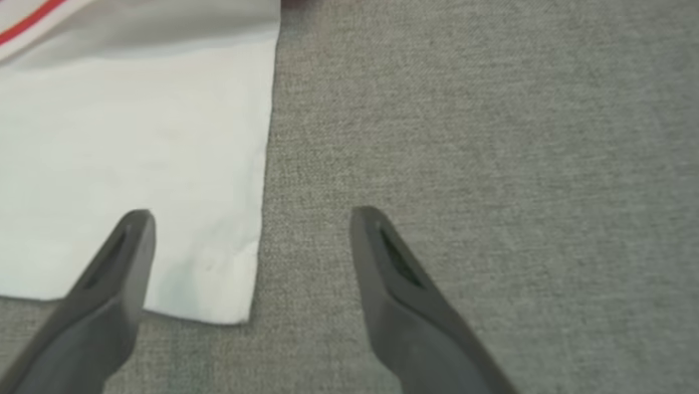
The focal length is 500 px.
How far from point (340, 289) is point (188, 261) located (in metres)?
0.040

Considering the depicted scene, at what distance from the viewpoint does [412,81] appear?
0.499 feet

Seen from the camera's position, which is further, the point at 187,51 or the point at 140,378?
the point at 187,51

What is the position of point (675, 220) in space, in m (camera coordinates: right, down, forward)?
(0.078, 0.006, 0.139)

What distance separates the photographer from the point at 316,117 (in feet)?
0.476

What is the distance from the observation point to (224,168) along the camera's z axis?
0.445 feet

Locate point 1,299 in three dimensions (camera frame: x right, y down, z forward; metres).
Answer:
(-0.095, 0.029, 0.119)

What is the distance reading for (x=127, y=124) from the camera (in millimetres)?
139

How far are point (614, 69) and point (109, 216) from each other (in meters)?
0.149

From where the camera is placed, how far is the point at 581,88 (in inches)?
6.06

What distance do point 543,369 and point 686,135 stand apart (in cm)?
7.5

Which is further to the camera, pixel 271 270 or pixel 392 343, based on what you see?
pixel 271 270

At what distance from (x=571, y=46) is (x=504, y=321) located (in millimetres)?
85

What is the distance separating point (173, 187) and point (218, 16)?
5.8 cm

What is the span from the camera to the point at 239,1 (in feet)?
0.492

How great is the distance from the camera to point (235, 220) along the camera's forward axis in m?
0.131

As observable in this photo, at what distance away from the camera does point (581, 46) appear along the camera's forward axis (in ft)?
0.528

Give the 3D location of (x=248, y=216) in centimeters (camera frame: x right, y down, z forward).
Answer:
(-2.7, 0.5, 13.2)

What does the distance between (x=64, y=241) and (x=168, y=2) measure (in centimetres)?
7.9

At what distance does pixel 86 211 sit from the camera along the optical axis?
13.0 centimetres
